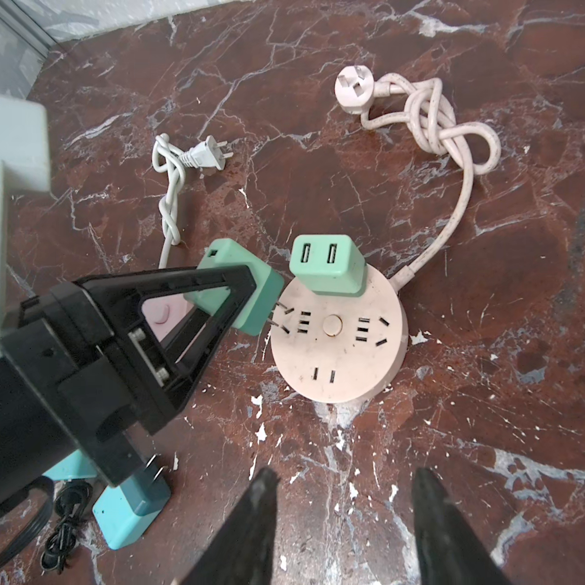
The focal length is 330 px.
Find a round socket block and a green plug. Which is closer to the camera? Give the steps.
Round socket block: at (344, 346), depth ~ 23.2 cm
Green plug: at (224, 254), depth ~ 19.1 cm
Comparison: 19.1 < 23.2
Answer: green plug
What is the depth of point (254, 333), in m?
0.209
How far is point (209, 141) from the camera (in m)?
0.338
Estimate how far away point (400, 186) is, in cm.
28.8
